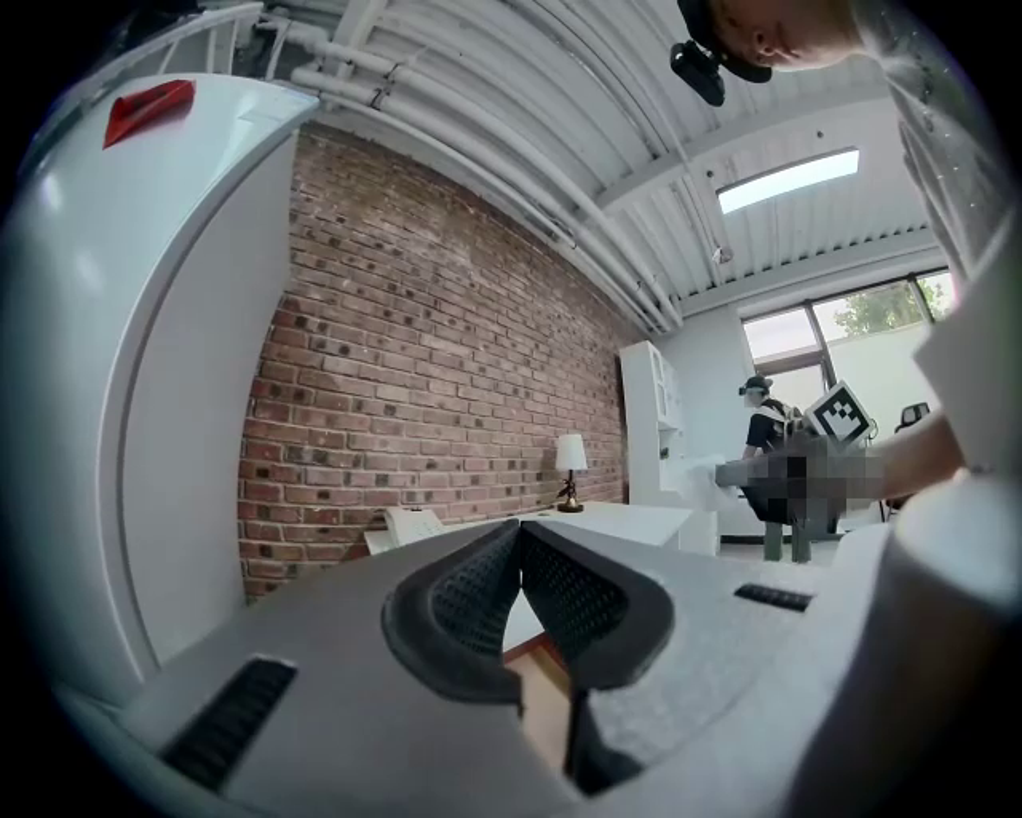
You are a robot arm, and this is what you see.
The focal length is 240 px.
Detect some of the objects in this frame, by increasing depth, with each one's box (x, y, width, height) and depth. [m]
- table lamp: [556, 435, 32, 78]; 1.128 m
- white cabinet: [629, 342, 53, 88]; 1.860 m

